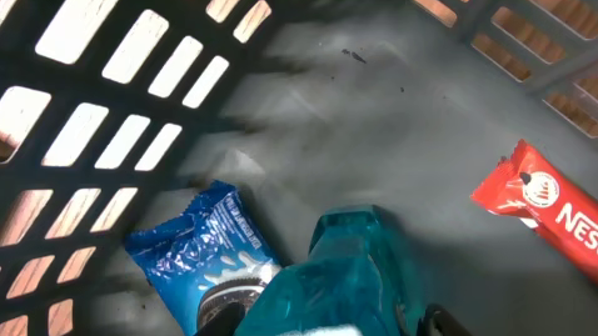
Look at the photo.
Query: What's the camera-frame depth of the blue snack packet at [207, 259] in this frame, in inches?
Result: 7.3
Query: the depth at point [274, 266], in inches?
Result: 7.3
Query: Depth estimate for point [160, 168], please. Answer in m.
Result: 0.190
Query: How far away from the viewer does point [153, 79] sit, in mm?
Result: 147
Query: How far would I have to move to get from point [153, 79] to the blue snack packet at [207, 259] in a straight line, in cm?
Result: 8.2
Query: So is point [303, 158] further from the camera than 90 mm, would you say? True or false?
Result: true
